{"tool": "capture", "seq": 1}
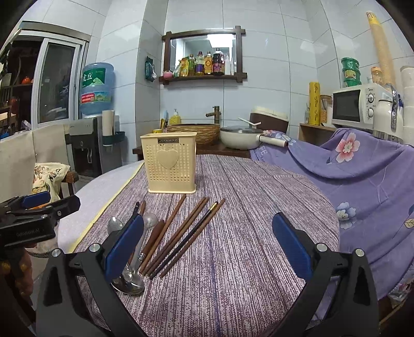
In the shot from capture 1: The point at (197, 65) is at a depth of 113.3 cm.
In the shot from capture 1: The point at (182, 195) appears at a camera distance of 41.1 cm.
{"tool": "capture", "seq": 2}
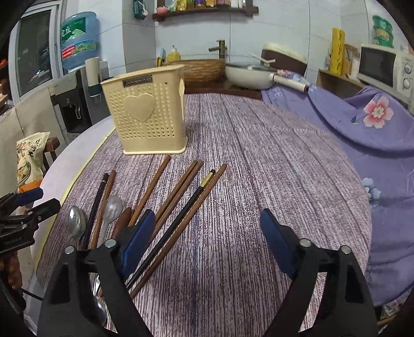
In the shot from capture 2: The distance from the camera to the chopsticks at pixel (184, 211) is 19.4 cm.
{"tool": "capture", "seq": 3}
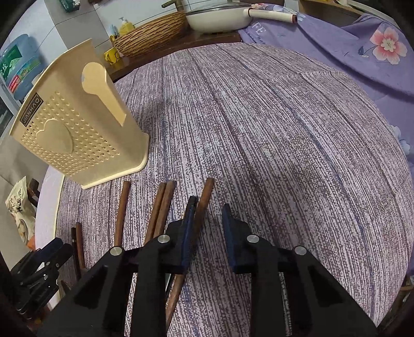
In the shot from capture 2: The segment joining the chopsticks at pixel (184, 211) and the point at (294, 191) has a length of 16.1 cm.
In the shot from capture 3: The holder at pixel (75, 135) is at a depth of 11.3 cm.
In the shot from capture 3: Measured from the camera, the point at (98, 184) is 18.7 cm away.
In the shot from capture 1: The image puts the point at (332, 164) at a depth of 58.7 cm.
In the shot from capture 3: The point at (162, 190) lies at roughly 15.2 cm from the camera.
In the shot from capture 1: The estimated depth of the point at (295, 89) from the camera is 112.1 cm.
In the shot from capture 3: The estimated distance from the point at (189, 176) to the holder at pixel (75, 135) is 12.6 cm.
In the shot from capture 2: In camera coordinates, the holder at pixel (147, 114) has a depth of 24.1 cm.
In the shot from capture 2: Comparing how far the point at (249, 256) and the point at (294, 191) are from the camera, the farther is the point at (294, 191).
